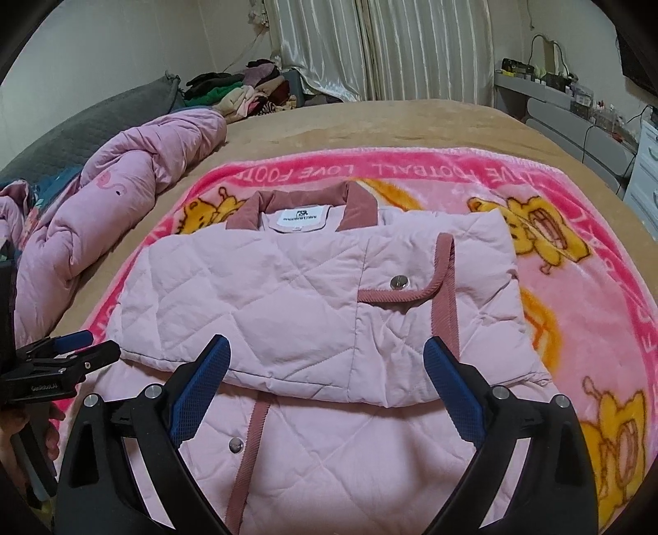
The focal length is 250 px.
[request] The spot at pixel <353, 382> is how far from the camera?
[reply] Close to 16.1 cm.
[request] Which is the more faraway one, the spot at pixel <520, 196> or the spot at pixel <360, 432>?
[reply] The spot at pixel <520, 196>, it's more distant.
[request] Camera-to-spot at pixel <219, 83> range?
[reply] Roughly 131.2 cm from the viewpoint.
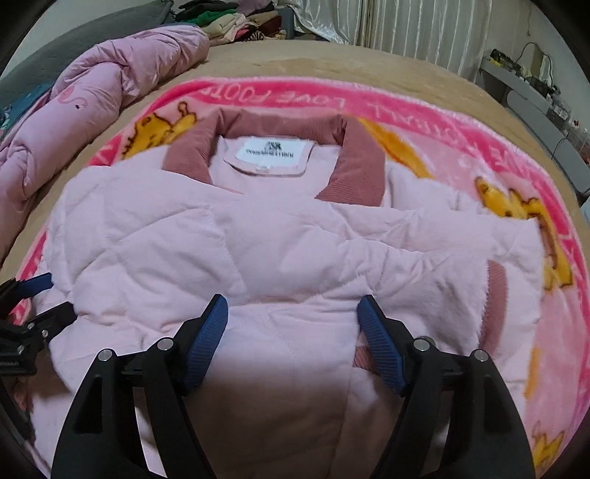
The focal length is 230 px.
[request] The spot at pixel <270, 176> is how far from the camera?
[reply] Close to 21.0 cm.
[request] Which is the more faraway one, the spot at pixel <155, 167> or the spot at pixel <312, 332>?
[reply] The spot at pixel <155, 167>, it's more distant.
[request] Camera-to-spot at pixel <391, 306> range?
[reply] Roughly 10.3 cm from the viewpoint.
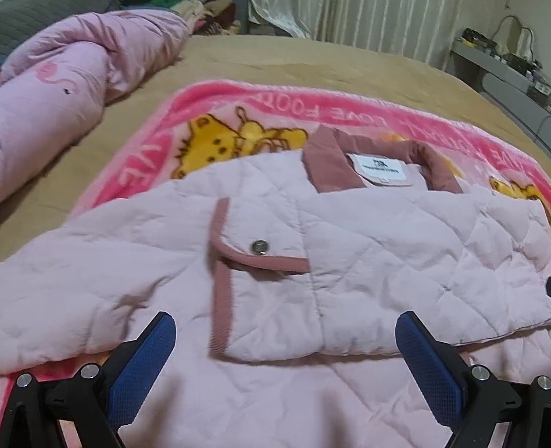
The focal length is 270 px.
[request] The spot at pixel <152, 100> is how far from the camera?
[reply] Close to 58.1 cm.
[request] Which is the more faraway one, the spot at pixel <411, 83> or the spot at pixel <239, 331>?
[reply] The spot at pixel <411, 83>, it's more distant.
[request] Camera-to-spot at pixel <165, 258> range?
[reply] Roughly 22.6 cm from the viewpoint.
